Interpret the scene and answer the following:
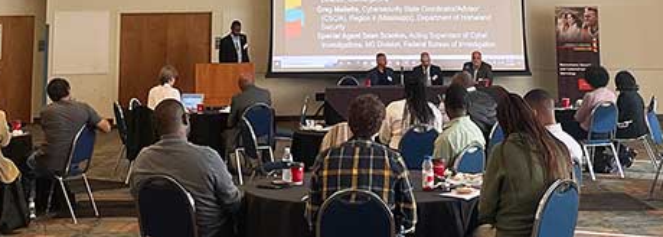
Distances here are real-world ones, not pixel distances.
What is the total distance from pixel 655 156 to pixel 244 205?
622 cm

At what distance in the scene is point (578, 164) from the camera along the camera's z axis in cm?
312

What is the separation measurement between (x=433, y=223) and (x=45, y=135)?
365 cm

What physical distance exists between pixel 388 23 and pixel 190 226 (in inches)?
320

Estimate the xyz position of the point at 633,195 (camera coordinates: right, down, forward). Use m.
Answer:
(2.84, 0.73, 5.60)

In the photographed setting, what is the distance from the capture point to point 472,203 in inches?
110

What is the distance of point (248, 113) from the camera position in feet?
20.8

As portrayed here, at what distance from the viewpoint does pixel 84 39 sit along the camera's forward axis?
11737 mm

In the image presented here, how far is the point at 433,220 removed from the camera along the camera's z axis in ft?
8.91

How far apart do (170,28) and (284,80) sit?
2.26 meters

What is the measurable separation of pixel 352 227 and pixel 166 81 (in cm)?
518

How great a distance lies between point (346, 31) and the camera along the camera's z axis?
10534 mm

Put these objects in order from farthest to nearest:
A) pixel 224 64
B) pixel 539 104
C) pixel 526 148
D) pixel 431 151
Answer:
pixel 224 64, pixel 431 151, pixel 539 104, pixel 526 148

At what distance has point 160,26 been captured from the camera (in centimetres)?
1164

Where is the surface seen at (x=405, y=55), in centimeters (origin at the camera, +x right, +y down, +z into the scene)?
(127, -107, 1054)

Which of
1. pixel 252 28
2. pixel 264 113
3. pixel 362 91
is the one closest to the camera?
pixel 264 113

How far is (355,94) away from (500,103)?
532cm

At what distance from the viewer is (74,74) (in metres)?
11.8

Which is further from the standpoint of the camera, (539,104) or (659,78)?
(659,78)

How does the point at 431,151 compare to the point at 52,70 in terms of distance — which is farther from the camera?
the point at 52,70

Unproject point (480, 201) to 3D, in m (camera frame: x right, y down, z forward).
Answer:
(0.62, 0.34, 2.53)

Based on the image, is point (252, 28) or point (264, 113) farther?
point (252, 28)

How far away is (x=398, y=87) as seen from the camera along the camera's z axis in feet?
26.2
